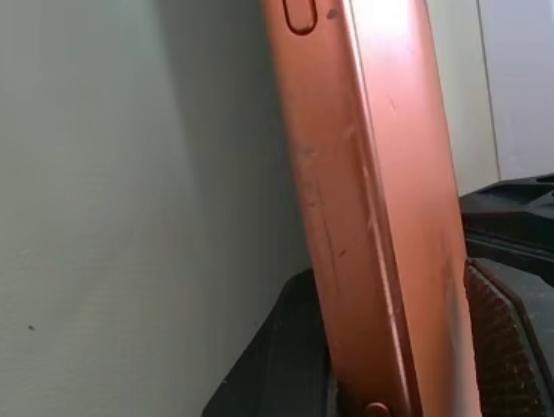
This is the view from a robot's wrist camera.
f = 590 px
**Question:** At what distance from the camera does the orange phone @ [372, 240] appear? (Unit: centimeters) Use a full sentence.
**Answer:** In camera coordinates, the orange phone @ [372, 240] has a depth of 6.2 centimeters.

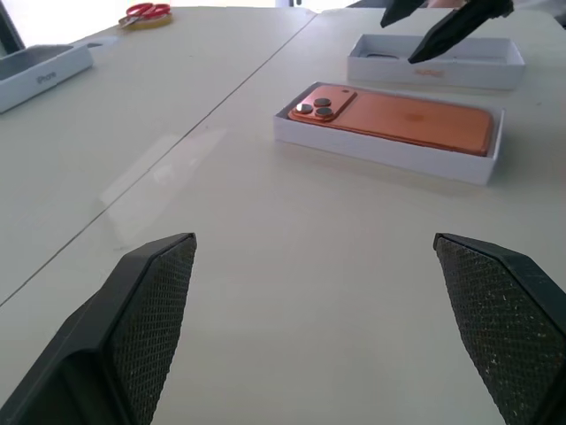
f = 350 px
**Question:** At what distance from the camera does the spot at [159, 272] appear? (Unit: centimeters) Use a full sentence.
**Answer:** In camera coordinates, the spot at [159, 272] has a depth of 7.5 centimeters.

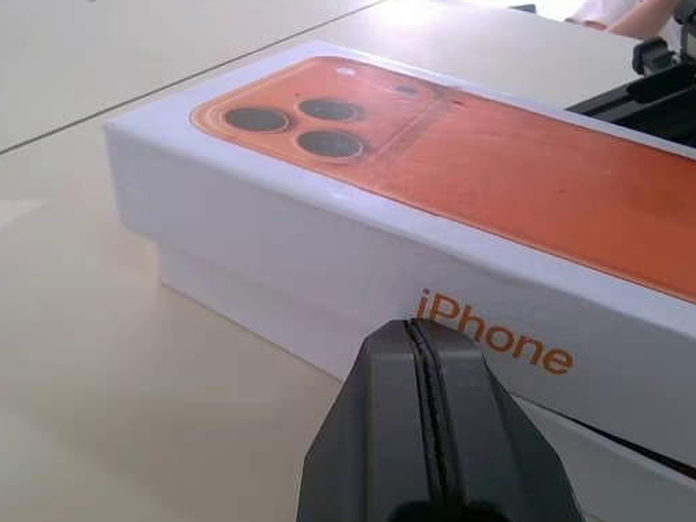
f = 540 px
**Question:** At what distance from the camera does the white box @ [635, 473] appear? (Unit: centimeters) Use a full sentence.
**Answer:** In camera coordinates, the white box @ [635, 473] has a depth of 9.5 centimeters.

